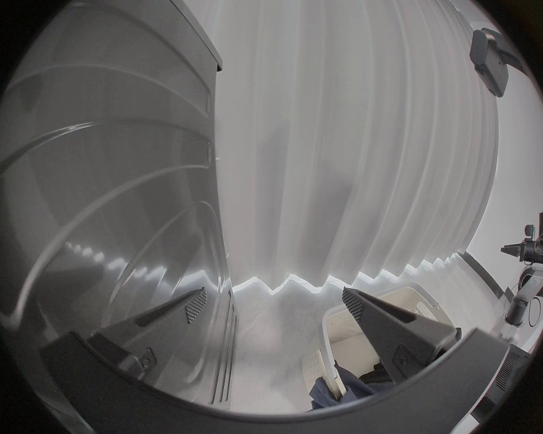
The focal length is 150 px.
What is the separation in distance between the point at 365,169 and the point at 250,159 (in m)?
0.443

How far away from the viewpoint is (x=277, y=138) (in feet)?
1.330

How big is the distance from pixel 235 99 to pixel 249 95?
5.3 centimetres

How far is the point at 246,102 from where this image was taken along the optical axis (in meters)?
0.382

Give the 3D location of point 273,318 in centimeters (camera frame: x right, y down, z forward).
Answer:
(1.0, 45.3, 57.4)

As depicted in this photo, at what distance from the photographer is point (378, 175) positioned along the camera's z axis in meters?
0.485

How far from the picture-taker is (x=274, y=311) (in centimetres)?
60.6

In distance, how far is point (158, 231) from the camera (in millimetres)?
115

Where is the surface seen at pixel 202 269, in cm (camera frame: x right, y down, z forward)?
(-11.3, 8.6, 21.9)

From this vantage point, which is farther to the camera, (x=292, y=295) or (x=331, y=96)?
(x=292, y=295)

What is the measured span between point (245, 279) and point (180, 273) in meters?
0.619

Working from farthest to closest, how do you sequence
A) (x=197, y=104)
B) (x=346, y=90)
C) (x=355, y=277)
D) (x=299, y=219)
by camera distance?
(x=355, y=277), (x=299, y=219), (x=346, y=90), (x=197, y=104)

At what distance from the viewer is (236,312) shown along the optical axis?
0.491 meters

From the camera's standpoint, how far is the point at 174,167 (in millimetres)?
136

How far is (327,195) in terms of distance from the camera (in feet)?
1.733

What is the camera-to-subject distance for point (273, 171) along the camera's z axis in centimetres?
45.3

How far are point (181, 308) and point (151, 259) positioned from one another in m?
0.065

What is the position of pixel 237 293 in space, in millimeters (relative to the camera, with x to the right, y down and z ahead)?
(-172, 386, 677)

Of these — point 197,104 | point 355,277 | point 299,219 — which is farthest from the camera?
point 355,277

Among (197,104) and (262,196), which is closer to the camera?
(197,104)

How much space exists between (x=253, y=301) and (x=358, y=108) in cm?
87.7

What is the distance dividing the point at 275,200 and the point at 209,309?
36.4 centimetres
